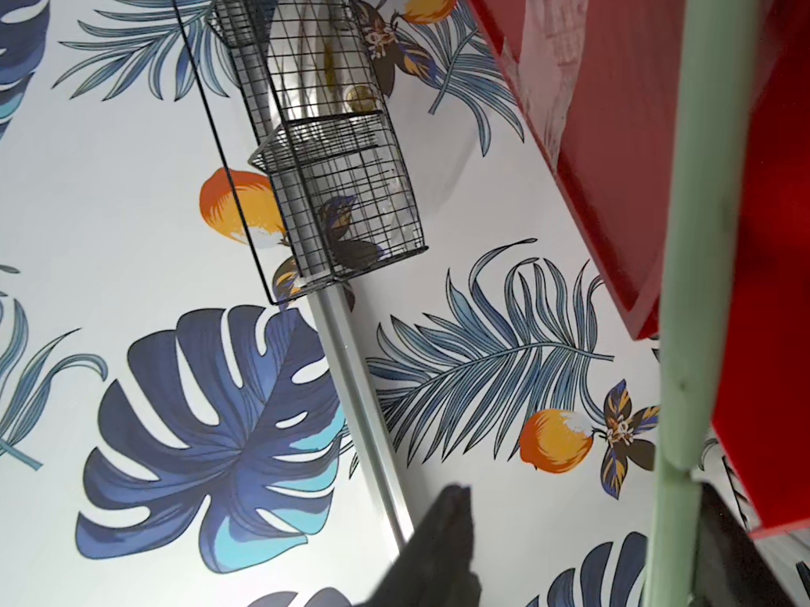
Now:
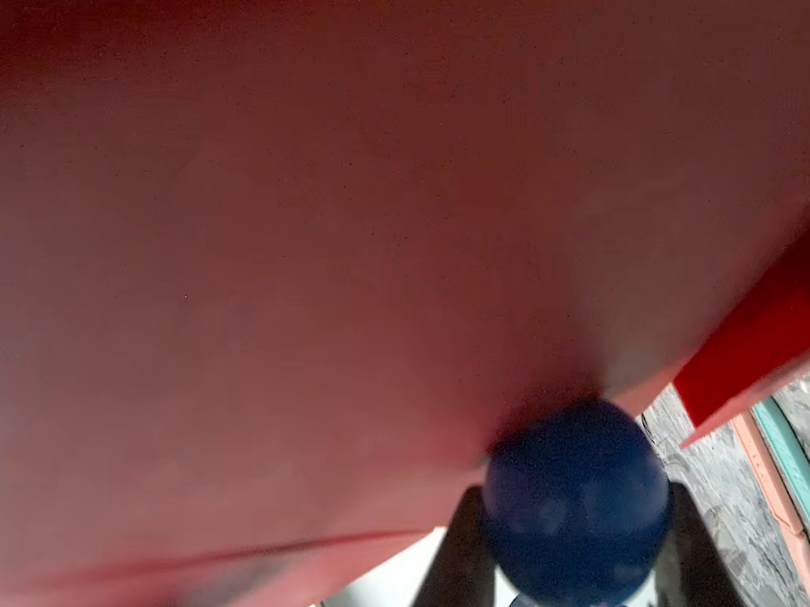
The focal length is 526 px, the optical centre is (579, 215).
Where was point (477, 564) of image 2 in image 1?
on the gripper
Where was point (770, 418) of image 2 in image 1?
out of view
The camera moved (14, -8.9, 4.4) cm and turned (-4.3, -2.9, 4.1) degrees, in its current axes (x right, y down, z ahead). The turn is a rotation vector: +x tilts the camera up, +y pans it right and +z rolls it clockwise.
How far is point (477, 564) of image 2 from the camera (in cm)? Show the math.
Match in image 1: it moves with the camera, so can't triangulate
Depth by eye ≈ 7.5 cm
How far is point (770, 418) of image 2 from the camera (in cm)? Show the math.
Match in image 1: out of view, so can't triangulate
Depth by eye ≈ 26.5 cm
